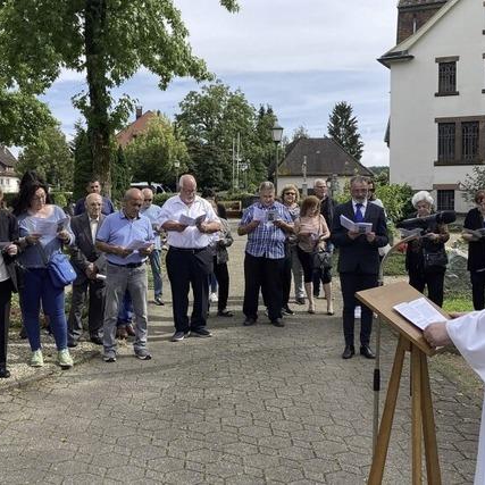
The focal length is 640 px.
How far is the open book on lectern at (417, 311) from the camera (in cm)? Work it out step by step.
Edges: (393, 307), (447, 319)
True size ≈ 28.9 cm
Apparent size = √((447 − 393)² + (319 − 307)²) = 55 px
Depth = focal length × true size / apparent size = 640 × 28.9 / 55 = 336.3 cm
